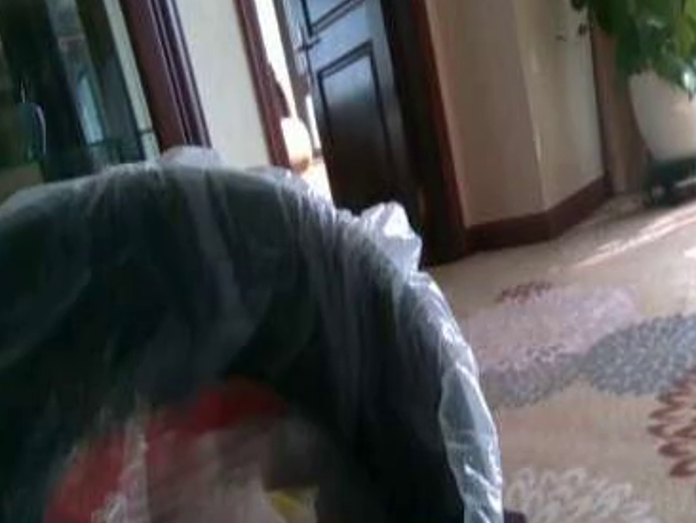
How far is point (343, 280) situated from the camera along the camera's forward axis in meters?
0.221

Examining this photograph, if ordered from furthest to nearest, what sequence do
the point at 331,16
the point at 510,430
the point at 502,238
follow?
the point at 331,16 → the point at 502,238 → the point at 510,430

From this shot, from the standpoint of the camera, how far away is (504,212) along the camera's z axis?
2.672m

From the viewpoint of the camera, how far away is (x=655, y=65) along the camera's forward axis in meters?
2.247

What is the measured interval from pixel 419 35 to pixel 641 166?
1132mm

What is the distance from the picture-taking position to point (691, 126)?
2303 mm

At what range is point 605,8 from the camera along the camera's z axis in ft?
8.171

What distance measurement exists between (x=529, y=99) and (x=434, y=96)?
42.1cm

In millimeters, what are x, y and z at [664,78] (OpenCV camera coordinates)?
(1199, -524, 2238)

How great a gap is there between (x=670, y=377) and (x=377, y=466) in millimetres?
1116

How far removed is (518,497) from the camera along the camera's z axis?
980 mm

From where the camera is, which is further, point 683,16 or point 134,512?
point 683,16

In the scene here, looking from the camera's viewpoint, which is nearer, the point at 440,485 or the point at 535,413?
the point at 440,485

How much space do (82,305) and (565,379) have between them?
122.4cm

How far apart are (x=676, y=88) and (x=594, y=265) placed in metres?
0.700

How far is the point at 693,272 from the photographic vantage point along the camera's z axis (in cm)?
161.7

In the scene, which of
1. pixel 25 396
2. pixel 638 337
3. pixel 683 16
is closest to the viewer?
pixel 25 396

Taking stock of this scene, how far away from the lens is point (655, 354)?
125.9cm

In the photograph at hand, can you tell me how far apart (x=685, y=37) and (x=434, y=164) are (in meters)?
1.082

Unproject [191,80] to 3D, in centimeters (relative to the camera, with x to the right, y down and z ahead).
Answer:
(-32.3, -28.3, 141.0)

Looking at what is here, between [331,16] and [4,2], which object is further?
[331,16]

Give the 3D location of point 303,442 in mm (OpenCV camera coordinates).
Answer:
(-16, 51, 236)

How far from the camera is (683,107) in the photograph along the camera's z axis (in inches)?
89.23
